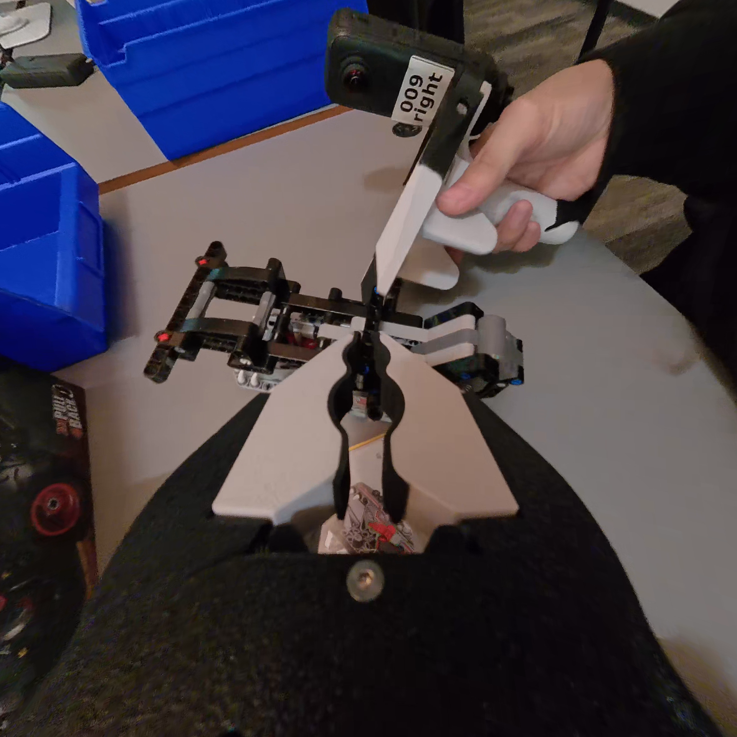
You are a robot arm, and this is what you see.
How far does the storage bins near 223,68 lie from the point of view of this shot (centimetres)?
Answer: The storage bins near 223,68 sits about 33.0 centimetres away.
Of the lego chassis near 279,323 and the point at 183,175, is the latter farther from the camera? (Y/N)
Answer: Y.
How far does the lego chassis near 279,323 sit from the storage bins near 223,68 (centimetres)?
Answer: It's about 36.0 centimetres.
Compute the depth of the point at 284,343 in camera coordinates. Use centimetres.
Answer: The point at 284,343 sits about 15.5 centimetres away.
What's the camera depth reading for the point at 402,385 (centimetres)?
Answer: It's about 10.1 centimetres away.
what depth is the point at 638,336 at
Use centimetres.
Answer: 22.9 centimetres from the camera.
I'd like the distance from the camera to the point at 501,639. Use centimetres.
Answer: The point at 501,639 sits about 4.4 centimetres away.
Please compute the straight-line distance between the point at 501,639 and the point at 402,385. Use centimetres.
Answer: Straight line: 6.6 centimetres.
